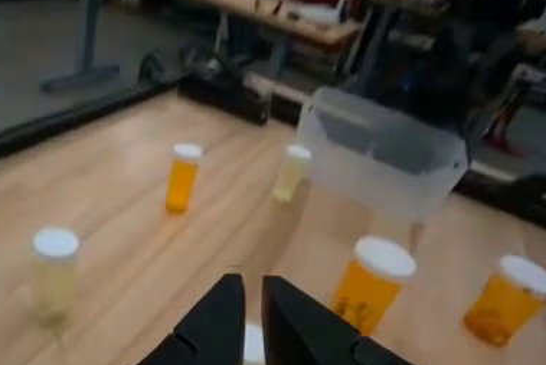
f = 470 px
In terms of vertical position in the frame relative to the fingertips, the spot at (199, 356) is further down.
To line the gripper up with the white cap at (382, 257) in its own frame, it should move 0.112 m right and 0.088 m down.
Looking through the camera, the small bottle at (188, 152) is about 0.421 m away.
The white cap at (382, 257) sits 0.260 m from the gripper's fingertips.
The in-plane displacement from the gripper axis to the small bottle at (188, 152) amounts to 0.036 m left and 0.031 m down.
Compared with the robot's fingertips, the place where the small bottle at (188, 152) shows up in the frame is higher.
